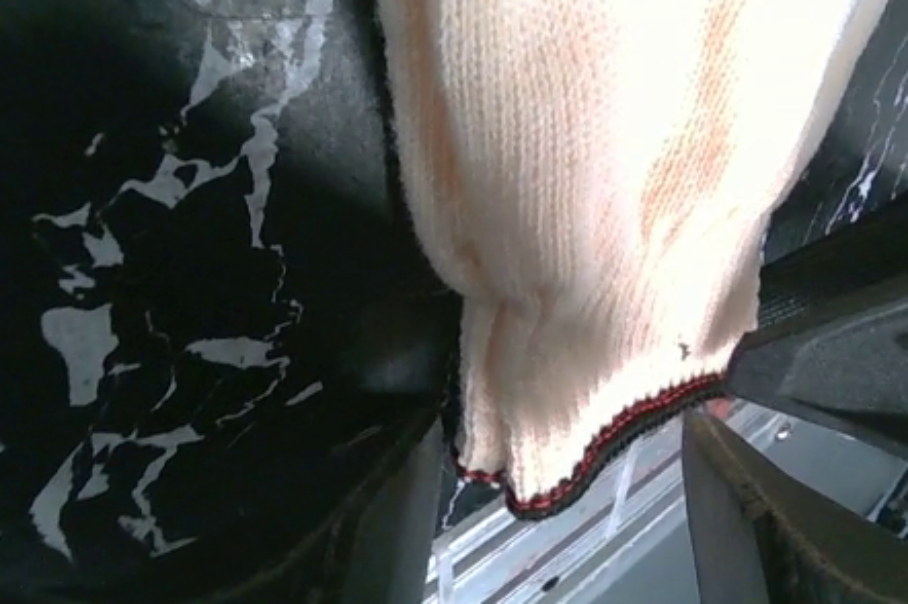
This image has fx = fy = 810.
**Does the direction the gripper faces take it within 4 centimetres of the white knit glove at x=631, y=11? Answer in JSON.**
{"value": false}

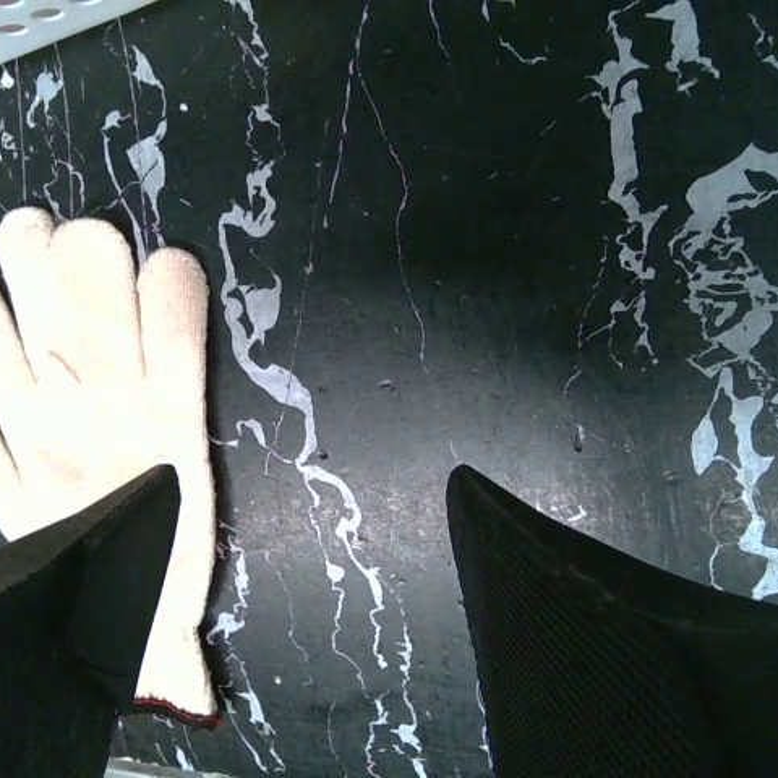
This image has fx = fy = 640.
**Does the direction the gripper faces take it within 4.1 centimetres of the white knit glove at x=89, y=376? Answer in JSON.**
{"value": false}

